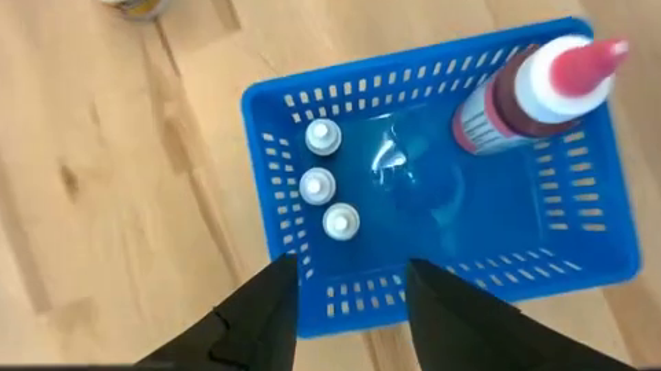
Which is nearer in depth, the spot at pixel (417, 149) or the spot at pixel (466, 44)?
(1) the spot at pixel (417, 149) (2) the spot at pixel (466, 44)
(2) the spot at pixel (466, 44)
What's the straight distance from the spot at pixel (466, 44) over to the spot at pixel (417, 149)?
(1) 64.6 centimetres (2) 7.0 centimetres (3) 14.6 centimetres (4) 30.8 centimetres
(2) 7.0 centimetres
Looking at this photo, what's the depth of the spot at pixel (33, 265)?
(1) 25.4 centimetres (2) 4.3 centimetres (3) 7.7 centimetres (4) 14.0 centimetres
(1) 25.4 centimetres
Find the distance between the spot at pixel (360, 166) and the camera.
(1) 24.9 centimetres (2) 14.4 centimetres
(1) 24.9 centimetres
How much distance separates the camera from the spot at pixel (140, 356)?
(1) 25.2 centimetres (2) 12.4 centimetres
(1) 25.2 centimetres
